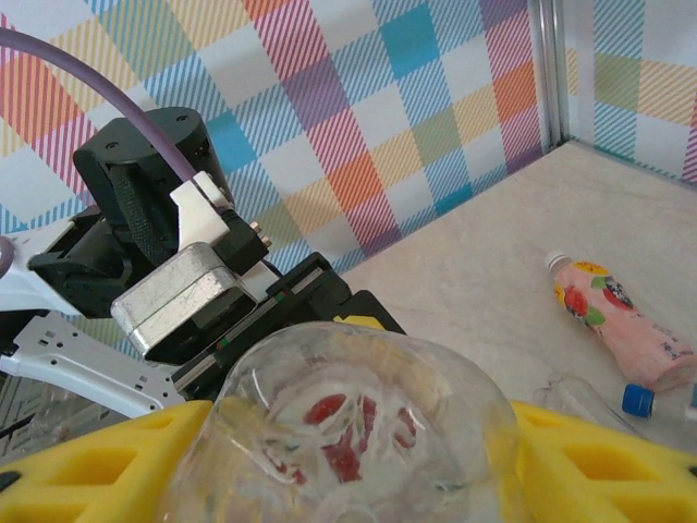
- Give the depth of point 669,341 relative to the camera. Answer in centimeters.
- Looks like 43.5 centimeters.
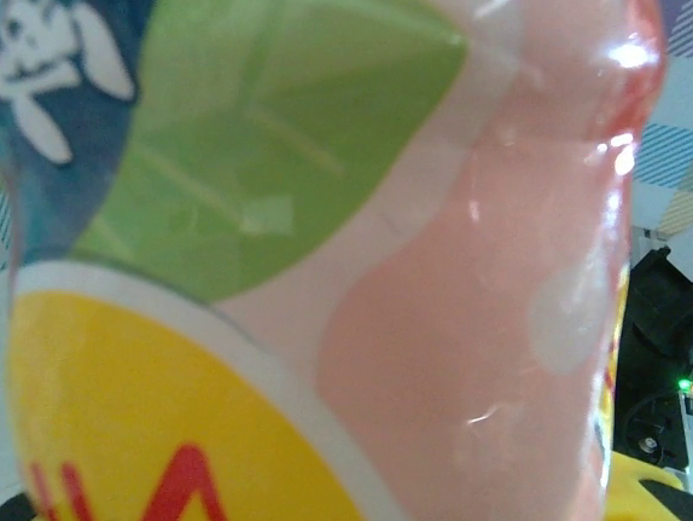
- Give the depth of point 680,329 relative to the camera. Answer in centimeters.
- Looks like 40.8 centimeters.
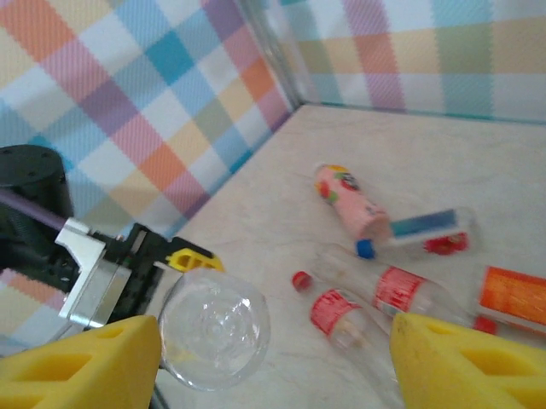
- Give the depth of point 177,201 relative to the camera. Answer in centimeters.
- Looks like 85.4 centimeters.
